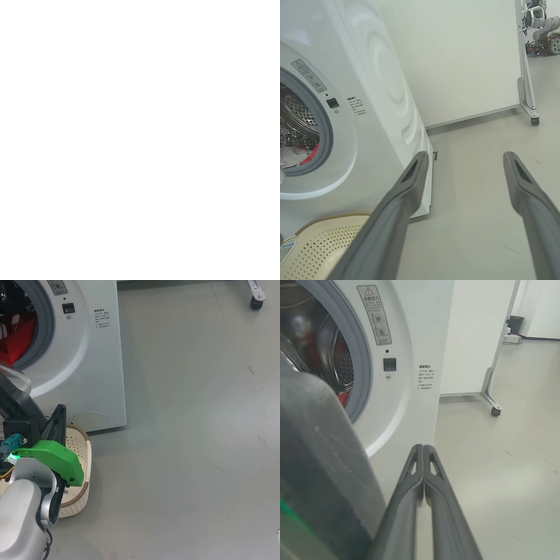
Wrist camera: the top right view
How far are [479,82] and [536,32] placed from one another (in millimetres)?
1994

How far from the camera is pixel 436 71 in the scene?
0.99m

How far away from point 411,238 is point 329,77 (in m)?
0.51

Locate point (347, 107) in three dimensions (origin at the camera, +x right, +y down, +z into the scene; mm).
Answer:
(-165, -75, 492)

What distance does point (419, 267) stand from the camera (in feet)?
1.72

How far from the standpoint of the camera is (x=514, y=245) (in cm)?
46.4

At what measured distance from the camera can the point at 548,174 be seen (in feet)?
2.05

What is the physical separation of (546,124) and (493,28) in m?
0.54

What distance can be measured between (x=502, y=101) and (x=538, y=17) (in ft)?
7.09

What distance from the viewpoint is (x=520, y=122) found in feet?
3.31

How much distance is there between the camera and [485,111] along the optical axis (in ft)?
3.51

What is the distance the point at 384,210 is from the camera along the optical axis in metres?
0.08

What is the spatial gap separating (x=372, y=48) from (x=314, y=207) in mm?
516

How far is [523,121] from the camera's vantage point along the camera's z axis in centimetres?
100.8

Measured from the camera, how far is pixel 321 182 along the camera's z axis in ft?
2.05

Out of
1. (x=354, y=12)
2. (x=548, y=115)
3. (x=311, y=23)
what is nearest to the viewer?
(x=311, y=23)

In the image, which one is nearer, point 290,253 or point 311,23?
point 311,23

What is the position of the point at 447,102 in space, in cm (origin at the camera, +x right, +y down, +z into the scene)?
(15.2, -20.7, 106.3)

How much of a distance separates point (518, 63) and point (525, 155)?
49.8 centimetres

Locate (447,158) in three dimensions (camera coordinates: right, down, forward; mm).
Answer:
(139, 92, 957)

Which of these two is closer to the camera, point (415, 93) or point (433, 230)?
point (433, 230)

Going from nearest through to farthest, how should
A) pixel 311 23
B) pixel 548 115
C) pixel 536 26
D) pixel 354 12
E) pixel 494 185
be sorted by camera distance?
pixel 311 23, pixel 354 12, pixel 494 185, pixel 548 115, pixel 536 26

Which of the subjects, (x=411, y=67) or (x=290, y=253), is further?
(x=411, y=67)
